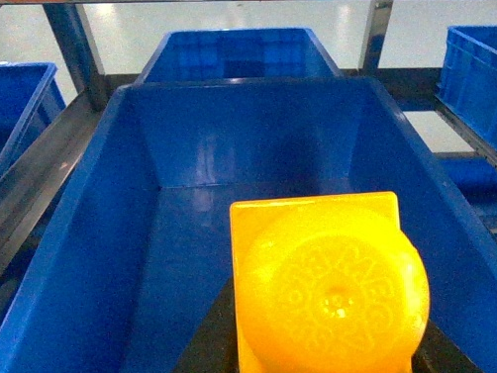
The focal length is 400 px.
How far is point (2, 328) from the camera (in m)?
0.251
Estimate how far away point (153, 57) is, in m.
0.750
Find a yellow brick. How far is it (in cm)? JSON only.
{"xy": [326, 304], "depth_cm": 6.2}
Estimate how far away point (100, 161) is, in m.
0.410
